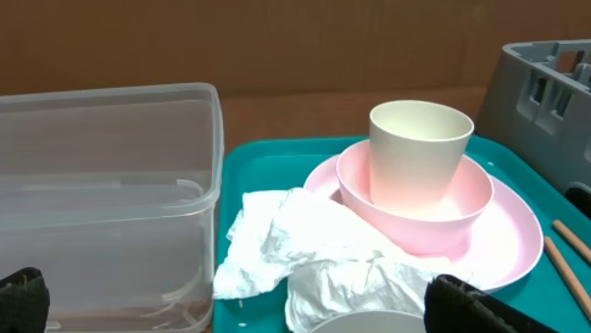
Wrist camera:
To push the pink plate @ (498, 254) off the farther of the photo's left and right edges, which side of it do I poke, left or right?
right
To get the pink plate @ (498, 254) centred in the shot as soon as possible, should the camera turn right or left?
right
